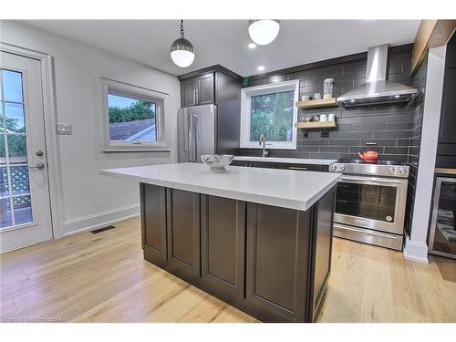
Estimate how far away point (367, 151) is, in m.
2.802
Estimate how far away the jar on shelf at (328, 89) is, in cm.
308.0
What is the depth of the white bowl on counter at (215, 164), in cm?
177.8
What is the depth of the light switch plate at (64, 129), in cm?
256.2
